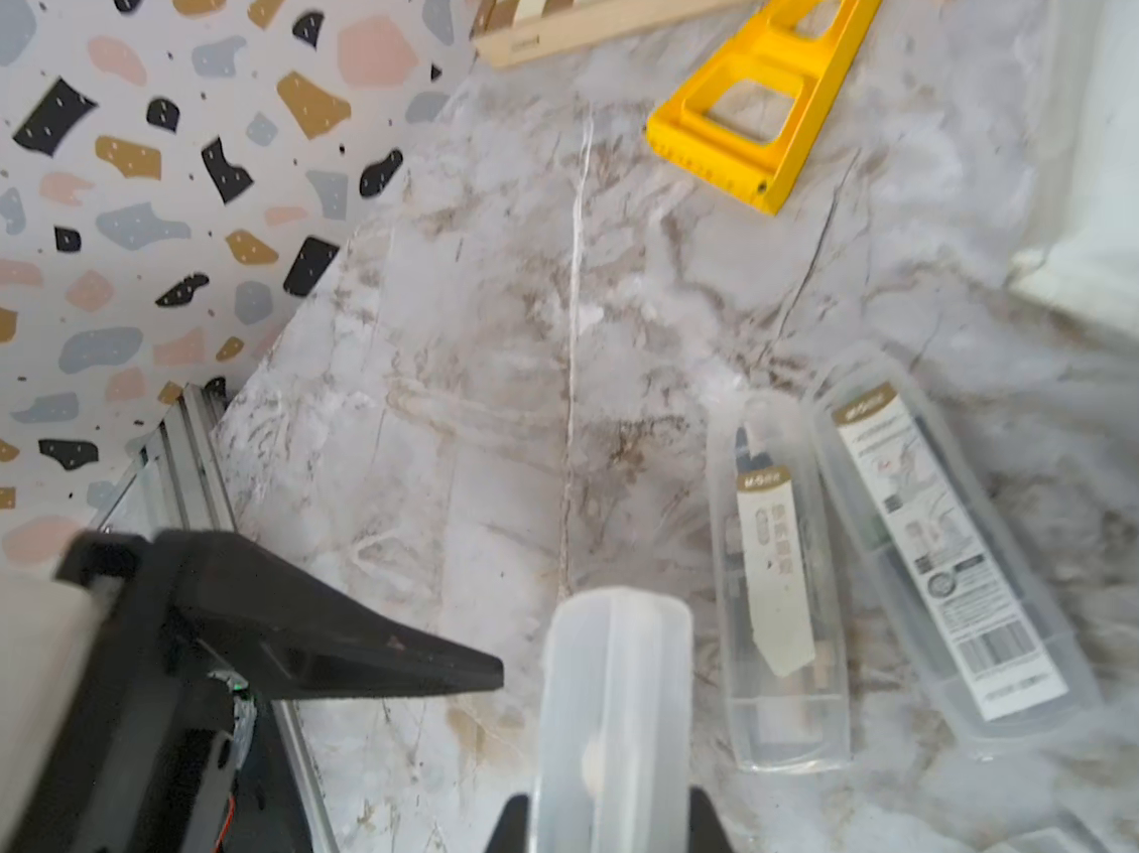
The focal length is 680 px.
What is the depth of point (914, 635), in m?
0.232
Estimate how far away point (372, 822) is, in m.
0.346
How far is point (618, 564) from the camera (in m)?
0.316
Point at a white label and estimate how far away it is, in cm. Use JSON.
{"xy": [974, 606], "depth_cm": 21.9}
